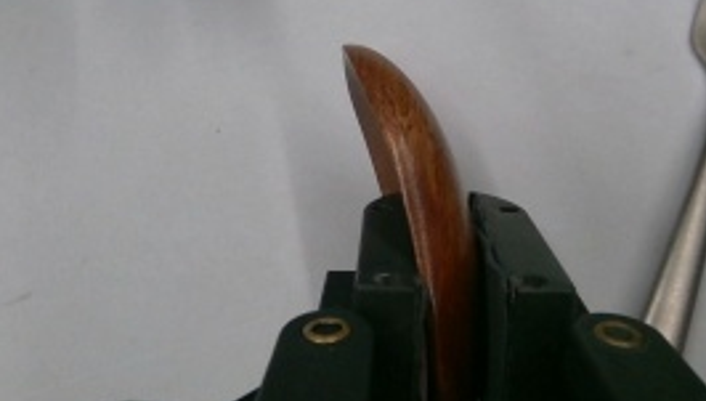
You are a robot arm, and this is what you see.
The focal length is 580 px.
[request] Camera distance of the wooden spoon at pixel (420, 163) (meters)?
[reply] ~0.08 m
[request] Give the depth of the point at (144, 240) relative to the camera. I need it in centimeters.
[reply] ~12 cm
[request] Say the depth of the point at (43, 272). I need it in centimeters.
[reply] ~12 cm
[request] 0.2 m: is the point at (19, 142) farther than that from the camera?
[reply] No
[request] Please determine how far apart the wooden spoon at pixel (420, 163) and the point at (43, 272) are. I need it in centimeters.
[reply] ~8 cm
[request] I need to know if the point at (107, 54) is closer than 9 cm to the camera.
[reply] No
